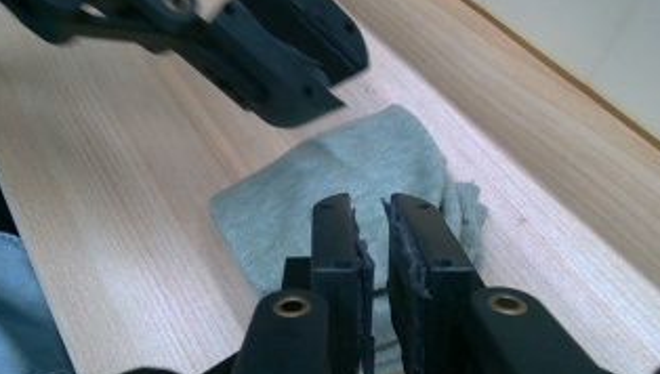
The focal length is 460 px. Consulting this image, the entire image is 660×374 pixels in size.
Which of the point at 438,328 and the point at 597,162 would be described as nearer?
the point at 438,328

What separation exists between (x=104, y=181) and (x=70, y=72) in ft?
0.231

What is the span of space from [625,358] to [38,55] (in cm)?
28.8

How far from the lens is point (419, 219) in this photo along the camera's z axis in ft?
0.261

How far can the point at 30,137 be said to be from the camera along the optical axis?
212mm

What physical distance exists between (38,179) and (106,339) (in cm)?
8.3

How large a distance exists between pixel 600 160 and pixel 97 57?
23.2 centimetres

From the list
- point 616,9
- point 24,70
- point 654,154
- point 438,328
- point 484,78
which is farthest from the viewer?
point 24,70

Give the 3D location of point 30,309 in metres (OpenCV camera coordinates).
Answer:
(-0.152, 0.063, 0.229)

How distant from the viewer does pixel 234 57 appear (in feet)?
0.385

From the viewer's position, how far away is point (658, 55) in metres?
0.146

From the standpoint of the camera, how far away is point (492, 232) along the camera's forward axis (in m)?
0.165

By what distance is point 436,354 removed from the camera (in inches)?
2.62

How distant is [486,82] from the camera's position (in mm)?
193

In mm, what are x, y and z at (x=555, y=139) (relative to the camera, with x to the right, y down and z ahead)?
(88, -18, 178)

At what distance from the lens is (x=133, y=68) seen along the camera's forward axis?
223 mm

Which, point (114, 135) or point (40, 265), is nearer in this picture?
point (40, 265)

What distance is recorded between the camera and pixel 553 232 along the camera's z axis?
0.532 feet

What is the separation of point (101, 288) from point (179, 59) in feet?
0.368

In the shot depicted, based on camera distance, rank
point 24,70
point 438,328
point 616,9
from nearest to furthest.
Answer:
point 438,328
point 616,9
point 24,70

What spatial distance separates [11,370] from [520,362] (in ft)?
0.727

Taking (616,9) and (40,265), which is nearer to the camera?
(616,9)

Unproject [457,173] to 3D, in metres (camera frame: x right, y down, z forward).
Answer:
(0.049, -0.005, 0.177)
